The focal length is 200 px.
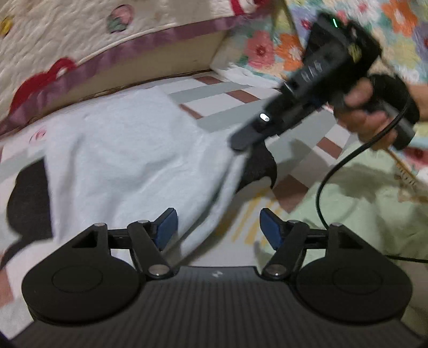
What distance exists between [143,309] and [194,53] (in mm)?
663

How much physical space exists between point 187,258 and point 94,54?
0.468 m

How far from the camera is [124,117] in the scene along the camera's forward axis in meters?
0.304

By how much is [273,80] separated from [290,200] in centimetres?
54.3

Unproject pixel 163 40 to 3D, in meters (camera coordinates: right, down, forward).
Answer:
(-0.141, -0.345, 0.443)

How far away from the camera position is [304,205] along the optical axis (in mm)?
251

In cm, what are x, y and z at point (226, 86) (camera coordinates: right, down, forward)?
(3.1, -24.5, 55.2)

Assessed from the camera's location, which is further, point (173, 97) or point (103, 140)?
point (173, 97)

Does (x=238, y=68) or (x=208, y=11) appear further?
(x=238, y=68)

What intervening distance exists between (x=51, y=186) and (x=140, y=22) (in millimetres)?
428

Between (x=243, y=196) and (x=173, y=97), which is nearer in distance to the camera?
(x=243, y=196)

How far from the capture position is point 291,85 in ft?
0.429

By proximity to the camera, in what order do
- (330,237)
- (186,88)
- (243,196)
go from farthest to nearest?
(186,88)
(243,196)
(330,237)

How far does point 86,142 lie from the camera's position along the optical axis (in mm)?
260

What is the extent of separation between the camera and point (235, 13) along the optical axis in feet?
1.648

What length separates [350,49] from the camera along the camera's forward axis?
0.106 metres

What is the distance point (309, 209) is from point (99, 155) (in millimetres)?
297

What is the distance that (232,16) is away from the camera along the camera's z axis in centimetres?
50.4

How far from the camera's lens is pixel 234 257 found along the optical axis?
18.8cm

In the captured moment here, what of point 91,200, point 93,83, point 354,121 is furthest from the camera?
point 93,83

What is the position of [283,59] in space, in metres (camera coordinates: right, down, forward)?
(0.286, -0.465, 0.721)

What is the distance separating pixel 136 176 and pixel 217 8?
56.6 centimetres

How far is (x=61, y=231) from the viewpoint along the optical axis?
0.557 ft
